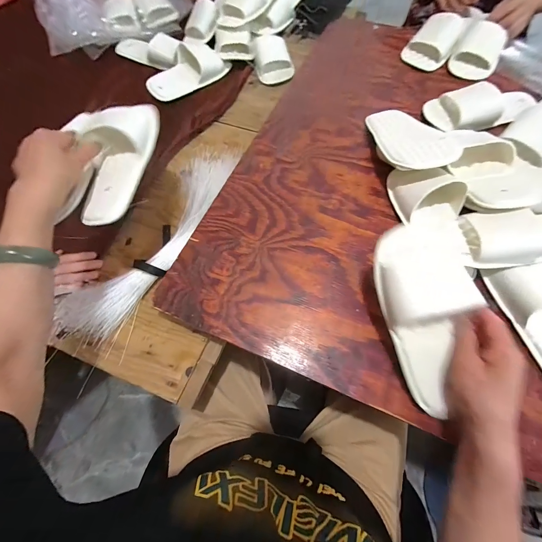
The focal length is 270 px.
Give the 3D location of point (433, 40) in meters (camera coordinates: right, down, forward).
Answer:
(0.384, -0.546, 0.638)

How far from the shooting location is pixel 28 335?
0.293 m

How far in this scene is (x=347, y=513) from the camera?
0.271m

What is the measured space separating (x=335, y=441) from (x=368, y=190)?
1.538 ft

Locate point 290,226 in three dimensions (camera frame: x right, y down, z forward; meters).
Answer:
(0.034, -0.077, 0.463)

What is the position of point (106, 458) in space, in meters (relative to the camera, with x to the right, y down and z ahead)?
(-0.551, 0.626, 0.900)

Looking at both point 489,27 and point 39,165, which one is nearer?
point 39,165

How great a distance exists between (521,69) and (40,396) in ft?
3.536

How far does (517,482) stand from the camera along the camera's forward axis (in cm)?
26.2

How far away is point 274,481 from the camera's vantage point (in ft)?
0.939

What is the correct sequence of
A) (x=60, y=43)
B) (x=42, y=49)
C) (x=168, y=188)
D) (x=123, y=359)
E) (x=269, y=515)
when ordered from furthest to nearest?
(x=42, y=49) → (x=60, y=43) → (x=168, y=188) → (x=123, y=359) → (x=269, y=515)

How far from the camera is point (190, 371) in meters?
0.420

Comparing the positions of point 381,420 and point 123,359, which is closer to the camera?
point 123,359

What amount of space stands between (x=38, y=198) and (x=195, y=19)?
2.486 feet

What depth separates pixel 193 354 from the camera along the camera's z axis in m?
0.430

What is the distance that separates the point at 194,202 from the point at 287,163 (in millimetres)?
200

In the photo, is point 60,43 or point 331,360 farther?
point 60,43

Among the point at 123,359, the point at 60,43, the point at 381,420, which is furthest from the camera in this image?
the point at 60,43

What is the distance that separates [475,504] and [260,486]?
8.63 inches

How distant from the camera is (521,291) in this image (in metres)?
0.360

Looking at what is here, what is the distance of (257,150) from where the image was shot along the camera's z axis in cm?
53.4

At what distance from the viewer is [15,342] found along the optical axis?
0.280 metres

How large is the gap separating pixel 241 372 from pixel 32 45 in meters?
1.372
